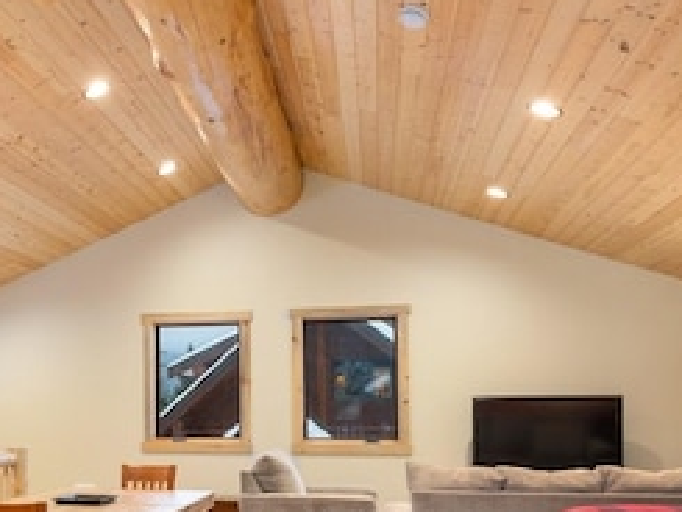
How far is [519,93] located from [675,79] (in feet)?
2.68

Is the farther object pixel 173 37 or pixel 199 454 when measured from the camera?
pixel 199 454

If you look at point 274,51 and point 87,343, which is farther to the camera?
point 87,343

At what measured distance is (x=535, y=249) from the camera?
7.84 metres

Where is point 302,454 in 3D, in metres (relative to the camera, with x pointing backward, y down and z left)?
(-7.62, 1.83, 0.37)

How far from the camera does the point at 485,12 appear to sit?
3.86 meters

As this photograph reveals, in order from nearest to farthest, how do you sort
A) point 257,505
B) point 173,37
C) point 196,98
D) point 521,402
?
1. point 173,37
2. point 196,98
3. point 257,505
4. point 521,402

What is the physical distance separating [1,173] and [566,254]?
4.79 m

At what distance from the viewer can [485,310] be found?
780 cm

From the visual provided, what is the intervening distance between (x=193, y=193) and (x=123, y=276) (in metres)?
1.04

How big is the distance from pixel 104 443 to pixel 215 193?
2625 mm

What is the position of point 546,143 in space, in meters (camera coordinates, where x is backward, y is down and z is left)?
(-5.36, -0.62, -1.13)

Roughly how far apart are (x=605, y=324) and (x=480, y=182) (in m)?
1.97

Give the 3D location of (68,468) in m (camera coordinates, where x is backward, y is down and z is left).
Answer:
(-7.63, 2.05, 2.63)

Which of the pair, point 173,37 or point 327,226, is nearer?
point 173,37

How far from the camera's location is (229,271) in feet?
26.0

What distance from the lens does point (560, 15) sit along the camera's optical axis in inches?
147

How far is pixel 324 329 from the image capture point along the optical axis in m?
7.92

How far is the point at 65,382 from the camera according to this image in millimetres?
7796

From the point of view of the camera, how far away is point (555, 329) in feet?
25.5

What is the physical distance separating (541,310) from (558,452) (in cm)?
123

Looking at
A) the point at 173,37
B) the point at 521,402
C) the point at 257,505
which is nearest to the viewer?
the point at 173,37

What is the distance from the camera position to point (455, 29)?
161 inches
